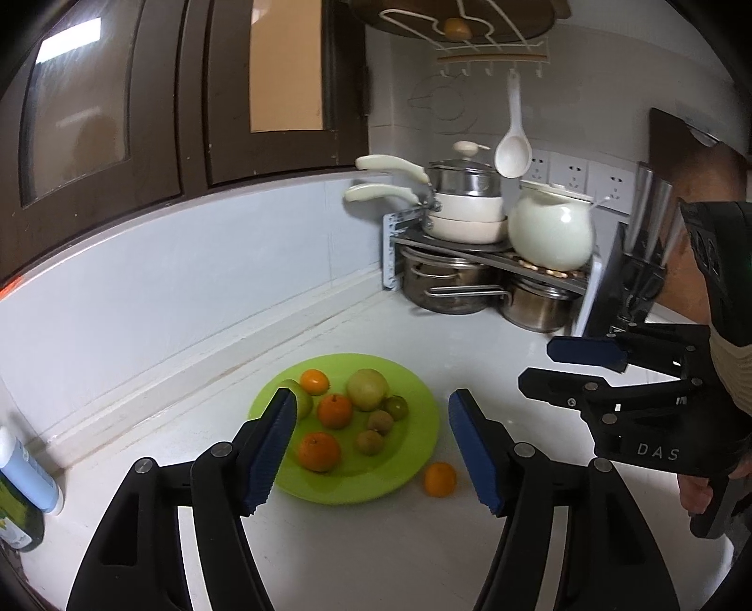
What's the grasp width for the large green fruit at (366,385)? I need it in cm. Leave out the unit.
4.5
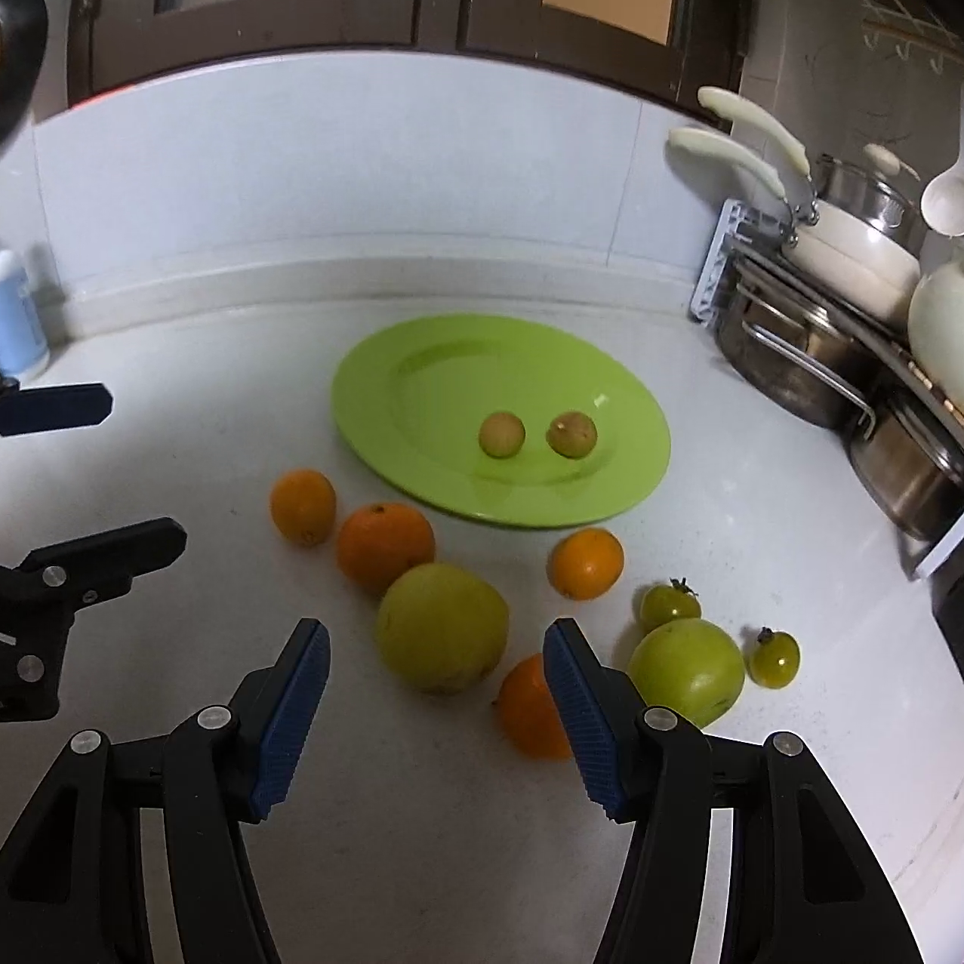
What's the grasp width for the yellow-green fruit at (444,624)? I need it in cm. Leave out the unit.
4.7
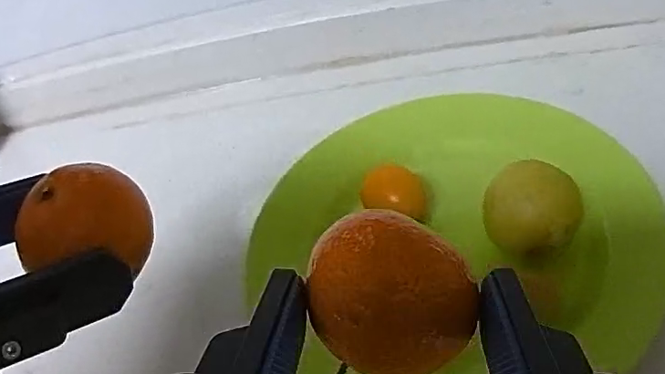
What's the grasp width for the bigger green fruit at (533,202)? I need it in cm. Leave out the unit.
4.9
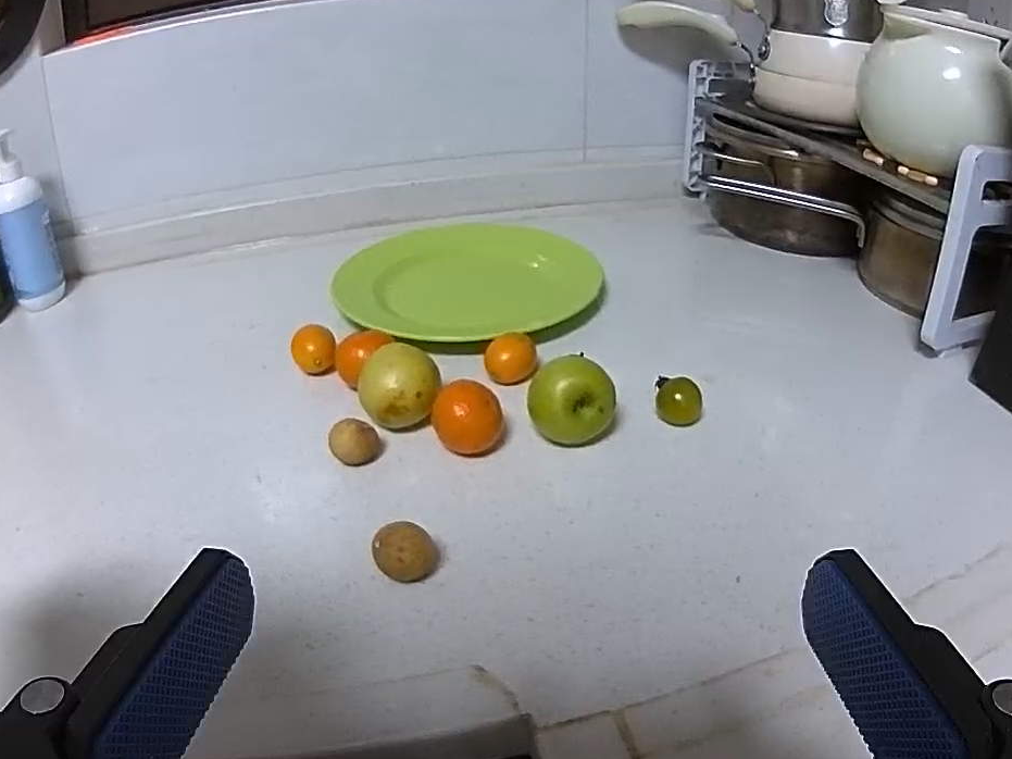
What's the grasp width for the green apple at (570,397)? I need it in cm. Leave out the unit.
4.9
